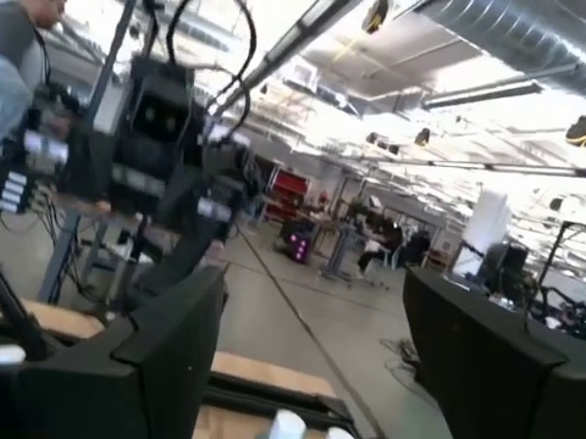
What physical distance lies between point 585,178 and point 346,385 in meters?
3.557

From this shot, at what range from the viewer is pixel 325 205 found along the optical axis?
5691 millimetres

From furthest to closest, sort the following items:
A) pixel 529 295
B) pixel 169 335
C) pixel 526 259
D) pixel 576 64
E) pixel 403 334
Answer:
pixel 403 334 > pixel 526 259 > pixel 529 295 > pixel 576 64 > pixel 169 335

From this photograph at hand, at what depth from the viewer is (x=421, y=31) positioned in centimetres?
360.9

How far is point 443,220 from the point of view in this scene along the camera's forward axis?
17.934 feet

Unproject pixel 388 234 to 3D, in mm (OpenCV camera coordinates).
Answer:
(1357, 215, 5684)

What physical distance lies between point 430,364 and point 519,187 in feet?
17.595

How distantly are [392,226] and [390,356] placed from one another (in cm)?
225.1

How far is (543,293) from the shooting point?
3.434m

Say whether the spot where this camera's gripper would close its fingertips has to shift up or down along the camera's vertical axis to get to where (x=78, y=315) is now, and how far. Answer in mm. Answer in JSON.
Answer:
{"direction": "down", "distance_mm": 159}

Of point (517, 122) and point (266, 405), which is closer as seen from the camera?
point (266, 405)

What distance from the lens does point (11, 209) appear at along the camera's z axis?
1.657m

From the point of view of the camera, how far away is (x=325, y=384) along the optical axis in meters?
0.825

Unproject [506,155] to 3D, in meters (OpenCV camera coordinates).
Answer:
(2.596, -0.782, 4.890)

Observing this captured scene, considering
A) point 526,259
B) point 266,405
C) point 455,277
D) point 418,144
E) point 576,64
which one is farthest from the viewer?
point 418,144

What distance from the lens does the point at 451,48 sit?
3.739 meters

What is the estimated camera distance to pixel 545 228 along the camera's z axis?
171.19 inches

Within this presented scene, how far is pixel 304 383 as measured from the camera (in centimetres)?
79.2

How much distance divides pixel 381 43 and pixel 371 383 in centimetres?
322.9

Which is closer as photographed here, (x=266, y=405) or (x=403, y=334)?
(x=266, y=405)

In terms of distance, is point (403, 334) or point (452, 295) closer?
point (452, 295)

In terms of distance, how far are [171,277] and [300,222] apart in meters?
5.161

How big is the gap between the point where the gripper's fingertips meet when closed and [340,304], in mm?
5028

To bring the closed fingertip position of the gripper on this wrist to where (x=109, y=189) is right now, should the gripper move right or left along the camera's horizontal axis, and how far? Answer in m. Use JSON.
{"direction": "left", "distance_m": 0.157}

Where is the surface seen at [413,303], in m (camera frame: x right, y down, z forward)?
(0.030, 0.021, 0.102)

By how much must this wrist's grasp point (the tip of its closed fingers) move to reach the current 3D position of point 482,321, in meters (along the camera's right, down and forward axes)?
(0.029, 0.001, -0.034)

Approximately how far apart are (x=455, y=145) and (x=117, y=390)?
571.8cm
